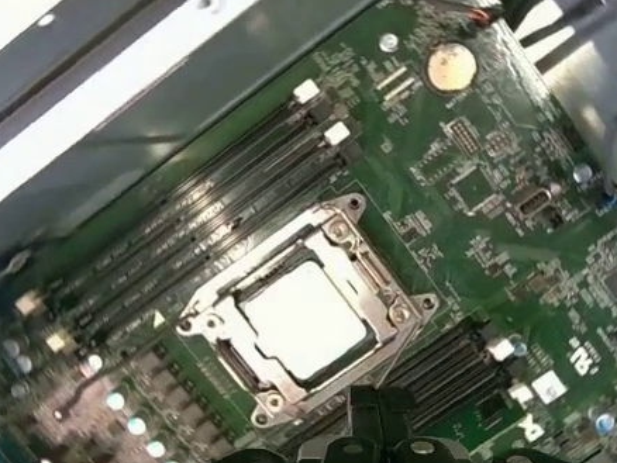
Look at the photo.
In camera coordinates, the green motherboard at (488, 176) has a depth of 240 mm.
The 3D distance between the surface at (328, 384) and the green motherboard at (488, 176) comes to 119 mm.
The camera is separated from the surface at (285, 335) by 252 mm.
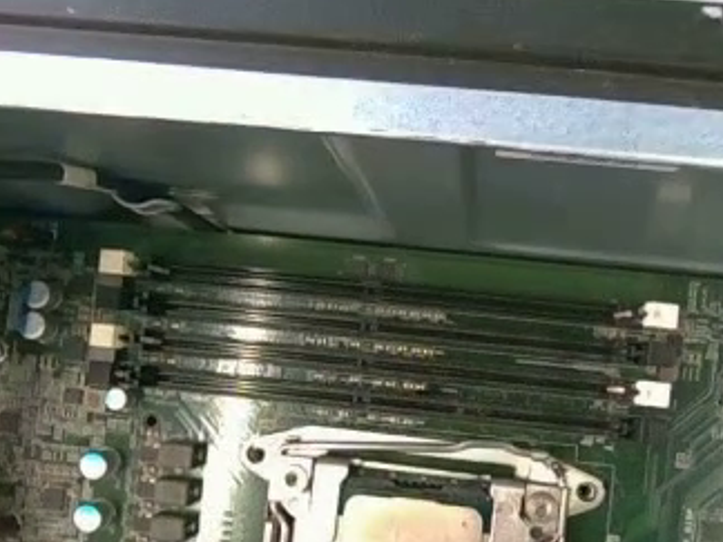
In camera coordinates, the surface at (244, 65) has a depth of 110 mm.
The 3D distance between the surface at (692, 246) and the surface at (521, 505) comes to 84 mm.
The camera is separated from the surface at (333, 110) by 108 mm.
